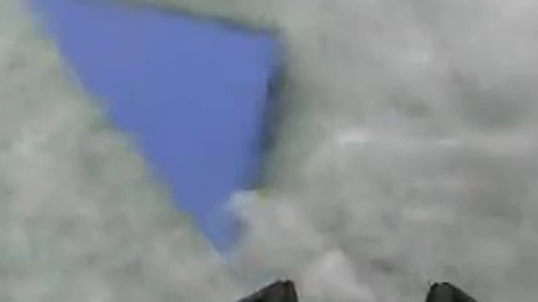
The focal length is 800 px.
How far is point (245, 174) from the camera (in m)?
0.170
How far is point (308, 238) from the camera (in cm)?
17.8
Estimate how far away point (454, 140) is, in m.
0.175
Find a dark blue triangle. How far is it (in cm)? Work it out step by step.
Position in the image: (176, 95)
Endpoints: (116, 125), (240, 25)
Span in the image = √((240 − 116)² + (125 − 25)²) = 159 px
True span ≈ 3.2 cm
Depth = focal length × true span / span in the image = 800 × 3.2 / 159 = 16.1 cm
